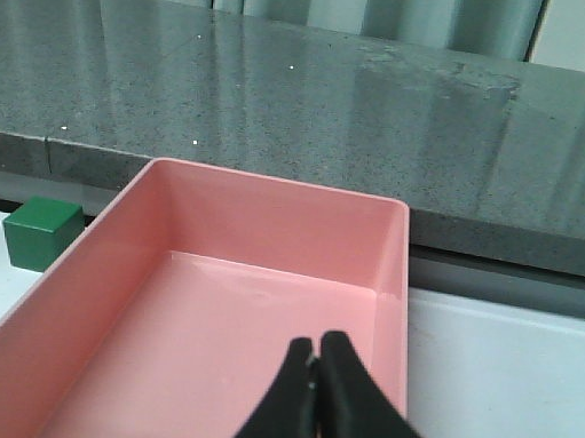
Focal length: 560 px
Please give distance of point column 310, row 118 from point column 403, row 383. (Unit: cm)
Just about 41.3 cm.

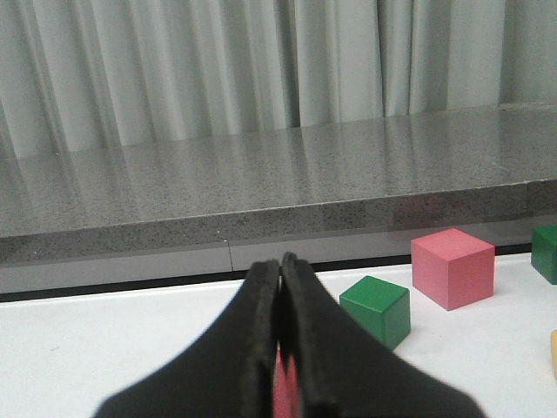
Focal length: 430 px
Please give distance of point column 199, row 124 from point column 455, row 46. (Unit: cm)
Just about 70.5 cm.

